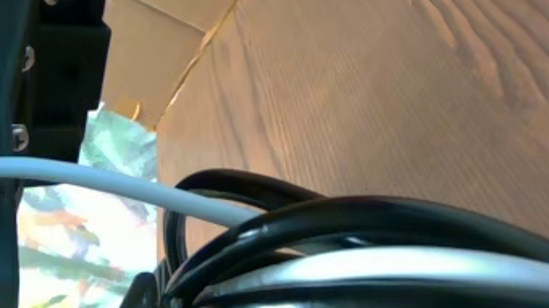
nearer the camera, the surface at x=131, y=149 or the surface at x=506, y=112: The surface at x=506, y=112.
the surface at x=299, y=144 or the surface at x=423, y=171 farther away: The surface at x=299, y=144.
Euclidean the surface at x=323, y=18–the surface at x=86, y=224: 76.8 cm.
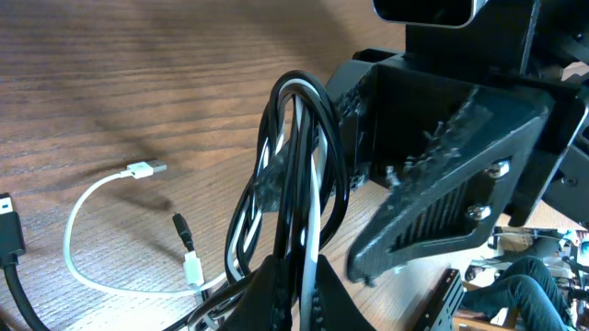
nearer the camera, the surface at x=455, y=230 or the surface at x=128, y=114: The surface at x=455, y=230.
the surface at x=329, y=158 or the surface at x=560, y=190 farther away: The surface at x=560, y=190.
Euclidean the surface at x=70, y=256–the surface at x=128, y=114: 11.0 cm.
